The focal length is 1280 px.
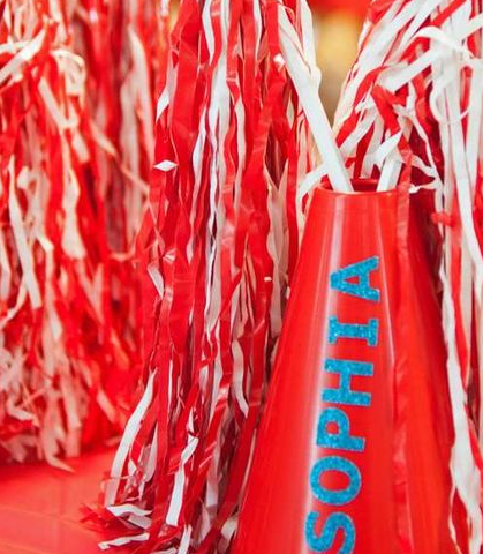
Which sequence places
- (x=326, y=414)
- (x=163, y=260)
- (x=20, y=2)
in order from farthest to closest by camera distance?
(x=20, y=2)
(x=163, y=260)
(x=326, y=414)

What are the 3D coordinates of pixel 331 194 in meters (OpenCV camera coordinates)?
(0.05, -0.04, 0.69)

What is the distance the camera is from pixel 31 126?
3.13ft

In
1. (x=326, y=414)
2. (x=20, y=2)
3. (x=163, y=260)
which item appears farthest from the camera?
(x=20, y=2)

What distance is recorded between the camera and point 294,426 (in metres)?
0.69

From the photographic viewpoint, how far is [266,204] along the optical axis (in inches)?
30.3

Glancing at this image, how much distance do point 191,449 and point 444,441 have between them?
0.17m

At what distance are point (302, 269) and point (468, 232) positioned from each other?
93 mm

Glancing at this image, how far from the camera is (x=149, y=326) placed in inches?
32.3

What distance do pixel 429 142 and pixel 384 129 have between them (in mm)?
26

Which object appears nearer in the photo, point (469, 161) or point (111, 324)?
point (469, 161)

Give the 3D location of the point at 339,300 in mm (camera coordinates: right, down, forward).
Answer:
(52, 13, 683)

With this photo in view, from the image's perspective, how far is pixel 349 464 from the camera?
0.67 m

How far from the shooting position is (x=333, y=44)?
11.0 feet

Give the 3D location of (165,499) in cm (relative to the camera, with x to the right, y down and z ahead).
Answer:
(-5, 14, 78)

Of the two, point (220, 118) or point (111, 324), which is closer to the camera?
point (220, 118)

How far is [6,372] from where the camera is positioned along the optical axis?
0.94 meters

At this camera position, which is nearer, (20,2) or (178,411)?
(178,411)

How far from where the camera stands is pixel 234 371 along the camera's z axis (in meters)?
0.77

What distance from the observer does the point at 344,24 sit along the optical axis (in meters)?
3.16

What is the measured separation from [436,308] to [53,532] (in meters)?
0.29

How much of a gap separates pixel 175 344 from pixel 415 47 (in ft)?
0.76

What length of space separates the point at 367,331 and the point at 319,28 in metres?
2.76
